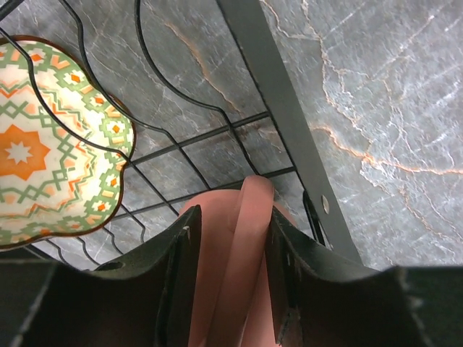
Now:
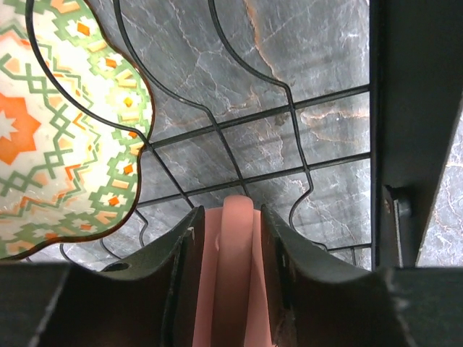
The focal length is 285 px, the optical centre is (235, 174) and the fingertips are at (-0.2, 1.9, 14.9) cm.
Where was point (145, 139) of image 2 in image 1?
[127, 158]
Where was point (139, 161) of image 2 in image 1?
[122, 175]
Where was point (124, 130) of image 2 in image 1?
[111, 151]
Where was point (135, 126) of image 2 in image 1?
[120, 148]
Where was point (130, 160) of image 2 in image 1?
[115, 175]
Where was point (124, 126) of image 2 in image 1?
[110, 148]
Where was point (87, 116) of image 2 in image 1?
[86, 142]
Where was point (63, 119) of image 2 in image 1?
[68, 145]
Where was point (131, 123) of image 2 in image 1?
[118, 146]
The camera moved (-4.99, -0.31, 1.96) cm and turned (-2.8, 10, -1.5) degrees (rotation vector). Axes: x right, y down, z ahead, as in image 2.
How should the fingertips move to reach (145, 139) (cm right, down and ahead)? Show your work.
In image 1: (127, 158)
Lens distortion: small
Corrected for the turn = (127, 158) rotated by (2.8, -10, 1.5) degrees = (65, 138)
Parallax in x = 65 − 145 = -80 px
Pixels from centre = 65 − 235 = -170 px
Depth = (focal length × move right − pixels from centre × move ahead) ÷ parallax = (285 × (-4.99) − (-170) × 1.96) ÷ (-80) = (-1422.15 − (-333.2)) ÷ (-80) = -1088.95 ÷ (-80) = 13.6 cm
Right of the camera = (x − centre x) × depth ÷ focal length = (145 − 235) × 13.6 ÷ 285 = -4.3 cm
Down from the camera = (y − centre y) × depth ÷ focal length = (139 − 174) × 13.6 ÷ 285 = -1.7 cm
Offset = (right, down, depth) − fingertips = (-4.3, -1.7, 13.6) − (-0.2, 1.9, 14.9) = (-4.1, -3.6, -1.3) cm
Between the fingers? no
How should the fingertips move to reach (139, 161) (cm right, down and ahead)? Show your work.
In image 1: (122, 175)
Lens distortion: small
Corrected for the turn = (122, 175) rotated by (2.8, -10, 1.5) degrees = (59, 157)
Parallax in x = 59 − 139 = -80 px
Pixels from centre = 59 − 235 = -176 px
Depth = (focal length × move right − pixels from centre × move ahead) ÷ parallax = (285 × (-4.99) − (-176) × 1.96) ÷ (-80) = (-1422.15 − (-344.96)) ÷ (-80) = -1077.19 ÷ (-80) = 13.5 cm
Right of the camera = (x − centre x) × depth ÷ focal length = (139 − 235) × 13.5 ÷ 285 = -4.5 cm
Down from the camera = (y − centre y) × depth ÷ focal length = (161 − 174) × 13.5 ÷ 285 = -0.6 cm
Offset = (right, down, depth) − fingertips = (-4.5, -0.6, 13.5) − (-0.2, 1.9, 14.9) = (-4.3, -2.5, -1.4) cm
Between the fingers? no
